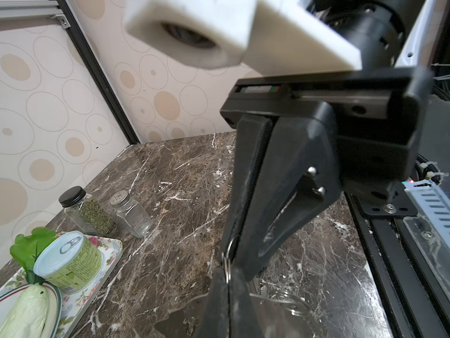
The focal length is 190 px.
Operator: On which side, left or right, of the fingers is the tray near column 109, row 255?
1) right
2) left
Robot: 2) left
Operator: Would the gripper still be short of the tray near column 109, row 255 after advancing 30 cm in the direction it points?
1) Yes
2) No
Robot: 2) No
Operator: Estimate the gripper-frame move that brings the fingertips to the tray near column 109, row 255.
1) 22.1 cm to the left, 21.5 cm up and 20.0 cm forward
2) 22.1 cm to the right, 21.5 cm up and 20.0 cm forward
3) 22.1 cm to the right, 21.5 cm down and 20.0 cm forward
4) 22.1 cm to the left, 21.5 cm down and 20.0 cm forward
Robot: 4) 22.1 cm to the left, 21.5 cm down and 20.0 cm forward
